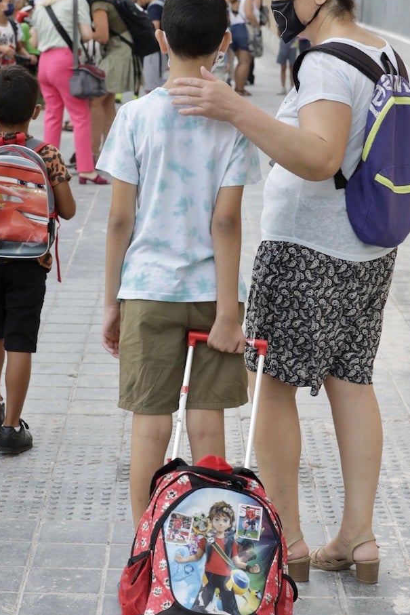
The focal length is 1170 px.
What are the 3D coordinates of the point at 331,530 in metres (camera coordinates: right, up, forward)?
(0.48, -0.85, 4.44)

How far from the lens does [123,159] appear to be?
137 inches

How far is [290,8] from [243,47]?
1574 cm

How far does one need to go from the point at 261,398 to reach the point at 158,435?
451 millimetres

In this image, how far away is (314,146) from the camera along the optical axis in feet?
11.1

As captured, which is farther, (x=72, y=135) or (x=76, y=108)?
(x=72, y=135)

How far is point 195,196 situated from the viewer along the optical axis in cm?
351

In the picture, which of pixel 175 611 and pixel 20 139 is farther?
pixel 20 139

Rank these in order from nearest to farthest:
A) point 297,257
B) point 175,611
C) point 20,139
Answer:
point 175,611, point 297,257, point 20,139

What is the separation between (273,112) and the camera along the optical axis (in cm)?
1791

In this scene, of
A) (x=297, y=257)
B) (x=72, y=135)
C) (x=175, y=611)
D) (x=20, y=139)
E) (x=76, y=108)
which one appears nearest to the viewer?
(x=175, y=611)

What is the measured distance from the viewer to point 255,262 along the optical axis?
3849 millimetres

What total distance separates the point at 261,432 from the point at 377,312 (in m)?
0.57

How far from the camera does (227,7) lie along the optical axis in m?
3.55

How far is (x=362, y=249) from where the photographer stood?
373 cm

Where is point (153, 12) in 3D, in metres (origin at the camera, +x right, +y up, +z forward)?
(-0.70, 4.00, 15.99)

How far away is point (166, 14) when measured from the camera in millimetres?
3437

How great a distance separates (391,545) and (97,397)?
81.5 inches

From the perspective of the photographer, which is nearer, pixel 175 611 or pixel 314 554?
pixel 175 611

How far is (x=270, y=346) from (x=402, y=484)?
136 cm

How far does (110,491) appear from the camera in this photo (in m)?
4.78

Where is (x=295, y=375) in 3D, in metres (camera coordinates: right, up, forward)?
(0.30, -0.22, 3.81)

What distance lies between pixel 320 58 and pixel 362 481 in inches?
56.6
